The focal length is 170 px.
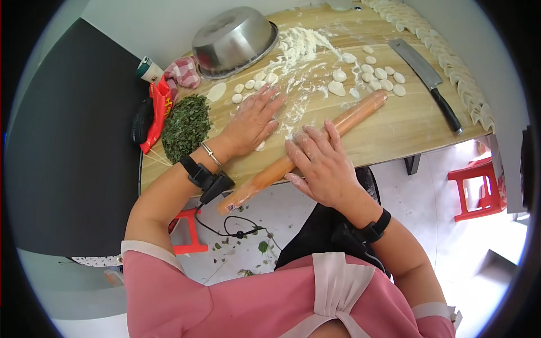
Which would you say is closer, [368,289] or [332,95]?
[368,289]

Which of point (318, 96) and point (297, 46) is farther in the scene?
point (297, 46)

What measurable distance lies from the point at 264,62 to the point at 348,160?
1.089 ft

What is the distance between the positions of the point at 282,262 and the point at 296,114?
410 mm

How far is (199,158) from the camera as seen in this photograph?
0.29 metres

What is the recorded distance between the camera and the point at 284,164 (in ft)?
0.98

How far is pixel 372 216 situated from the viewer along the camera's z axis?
241 mm

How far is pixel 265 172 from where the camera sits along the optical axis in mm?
303

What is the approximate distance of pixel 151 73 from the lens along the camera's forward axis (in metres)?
0.47

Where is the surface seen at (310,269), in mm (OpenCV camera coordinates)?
(66, 163, 244)

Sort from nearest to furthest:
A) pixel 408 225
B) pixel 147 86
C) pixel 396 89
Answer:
pixel 396 89
pixel 147 86
pixel 408 225

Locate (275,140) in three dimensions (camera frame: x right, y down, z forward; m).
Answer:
(0.011, -0.057, 0.341)

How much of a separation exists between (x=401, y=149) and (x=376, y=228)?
0.500ft

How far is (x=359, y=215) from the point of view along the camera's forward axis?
9.80 inches

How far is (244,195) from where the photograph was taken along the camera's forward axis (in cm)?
31.1

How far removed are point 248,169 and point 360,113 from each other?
0.24m

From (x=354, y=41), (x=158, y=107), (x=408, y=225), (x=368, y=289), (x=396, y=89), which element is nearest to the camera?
(x=368, y=289)

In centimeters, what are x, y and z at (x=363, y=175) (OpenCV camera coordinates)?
(23.5, 1.6, 39.2)

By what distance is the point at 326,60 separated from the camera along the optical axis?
340 millimetres

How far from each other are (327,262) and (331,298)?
0.07m

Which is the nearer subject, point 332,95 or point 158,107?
point 332,95

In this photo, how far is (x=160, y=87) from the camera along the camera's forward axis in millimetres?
411

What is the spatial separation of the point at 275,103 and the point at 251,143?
0.09 m
